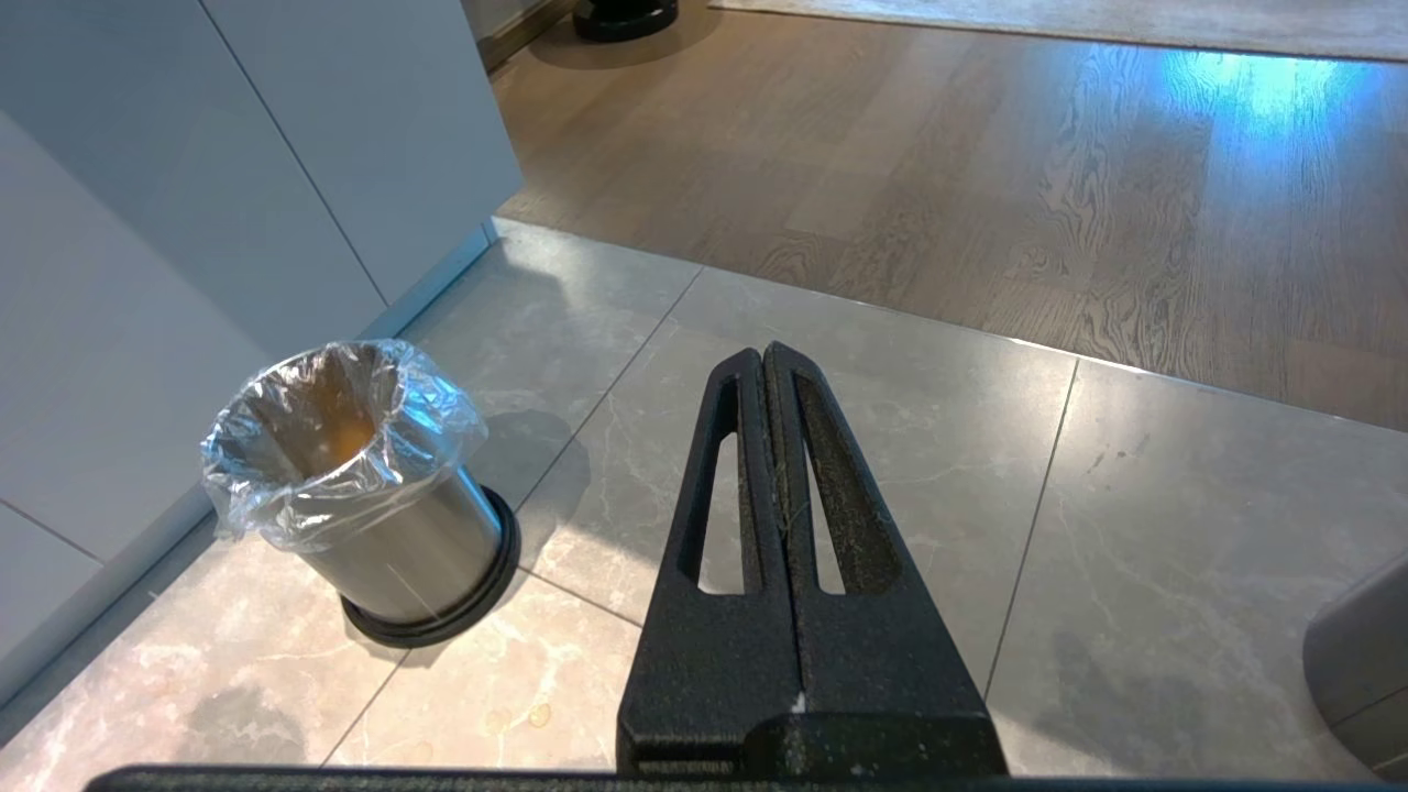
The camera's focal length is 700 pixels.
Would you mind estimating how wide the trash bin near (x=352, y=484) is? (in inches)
9.0in
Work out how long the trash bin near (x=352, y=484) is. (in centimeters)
36.0cm
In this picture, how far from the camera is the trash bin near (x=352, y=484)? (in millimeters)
624mm
